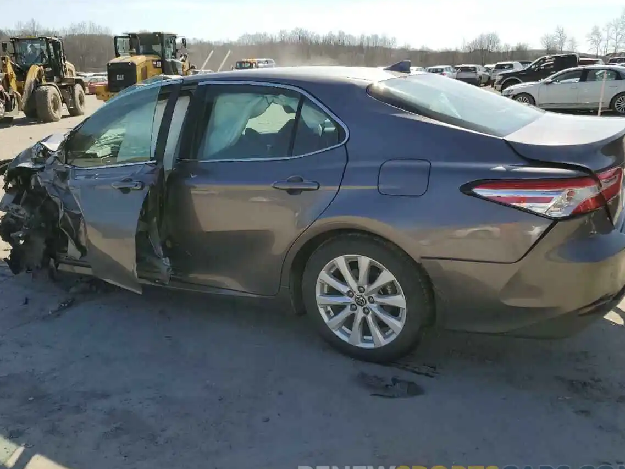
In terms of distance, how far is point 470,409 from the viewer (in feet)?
9.91

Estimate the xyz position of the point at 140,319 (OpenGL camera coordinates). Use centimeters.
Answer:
(-127, -63, -427)

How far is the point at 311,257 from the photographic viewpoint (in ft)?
11.4

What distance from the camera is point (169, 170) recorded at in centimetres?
389

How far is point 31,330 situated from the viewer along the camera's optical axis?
13.6ft

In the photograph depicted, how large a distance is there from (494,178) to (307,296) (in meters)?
1.32

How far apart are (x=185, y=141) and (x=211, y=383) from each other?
160cm

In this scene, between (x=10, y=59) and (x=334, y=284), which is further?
(x=10, y=59)

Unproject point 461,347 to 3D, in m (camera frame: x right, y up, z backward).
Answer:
(0.94, -0.71, -3.67)

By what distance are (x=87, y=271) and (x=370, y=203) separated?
2.32m

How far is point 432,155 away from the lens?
3.07 meters

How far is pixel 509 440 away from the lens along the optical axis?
276 centimetres

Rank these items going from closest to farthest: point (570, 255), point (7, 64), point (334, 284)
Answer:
point (570, 255) < point (334, 284) < point (7, 64)

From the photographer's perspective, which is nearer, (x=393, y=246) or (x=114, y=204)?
(x=393, y=246)

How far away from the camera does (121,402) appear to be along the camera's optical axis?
10.5 feet

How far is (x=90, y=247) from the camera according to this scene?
4.12m

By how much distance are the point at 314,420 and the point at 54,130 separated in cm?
1749

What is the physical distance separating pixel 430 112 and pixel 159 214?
73.0 inches

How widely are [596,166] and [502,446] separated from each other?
1.43 metres

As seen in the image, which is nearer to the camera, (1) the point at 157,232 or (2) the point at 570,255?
(2) the point at 570,255

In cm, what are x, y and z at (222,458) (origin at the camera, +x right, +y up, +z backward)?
(-42, -106, -272)

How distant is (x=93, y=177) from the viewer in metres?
4.11

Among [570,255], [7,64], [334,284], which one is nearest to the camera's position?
[570,255]
